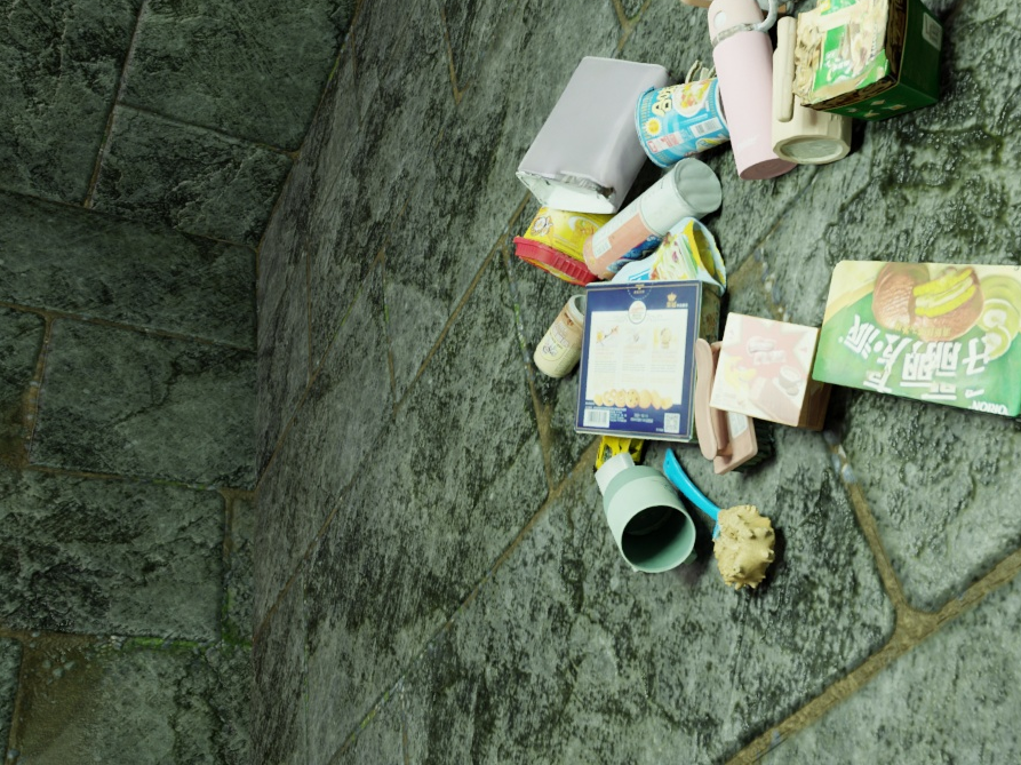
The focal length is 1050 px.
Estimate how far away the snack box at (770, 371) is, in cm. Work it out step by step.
Opposite edges: (716, 367), (829, 388)
Physical size ≈ 11.1 cm
Apparent size = √((829 − 716)² + (388 − 367)²) = 115 px
Depth = focal length × physical size / apparent size = 1050 × 11.1 / 115 = 101.3 cm
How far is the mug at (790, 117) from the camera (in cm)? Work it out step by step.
Opposite edges: (794, 17), (794, 163)
Physical size ≈ 14.5 cm
Apparent size = 163 − 17 = 146 px
Depth = focal length × physical size / apparent size = 1050 × 14.5 / 146 = 104.3 cm
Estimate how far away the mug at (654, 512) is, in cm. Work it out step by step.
Opposite edges: (623, 470), (672, 569)
Physical size ≈ 12.0 cm
Apparent size = √((672 − 623)² + (569 − 470)²) = 110 px
Depth = focal length × physical size / apparent size = 1050 × 12.0 / 110 = 114.5 cm
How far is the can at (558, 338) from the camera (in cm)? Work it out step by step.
Opposite edges: (585, 297), (537, 368)
Physical size ≈ 11.8 cm
Apparent size = √((585 − 537)² + (368 − 297)²) = 86 px
Depth = focal length × physical size / apparent size = 1050 × 11.8 / 86 = 144.1 cm
